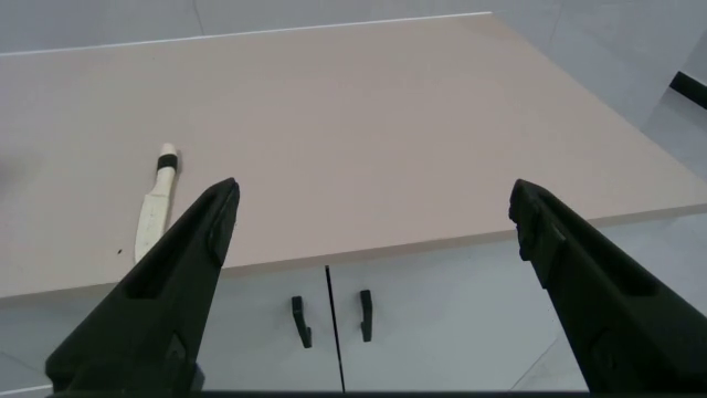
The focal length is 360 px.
[request] Does the camera see the knife near (152, 206) from a shorter distance than the point at (267, 124)?
[reply] yes
[request] whats closer to the camera the point at (375, 375) or the point at (636, 379)
[reply] the point at (636, 379)
[request] distance from camera to the point at (344, 38)? (in mm)
[reply] 683 mm
[request] Estimate how far from the lens the point at (600, 341) is. (in mm)
[reply] 78 mm
[request] Does the point at (470, 331) lie beyond 280 mm of the camera?
[reply] yes
[request] Distance of the point at (566, 50) from the lens? (in mm)
[reply] 923 mm
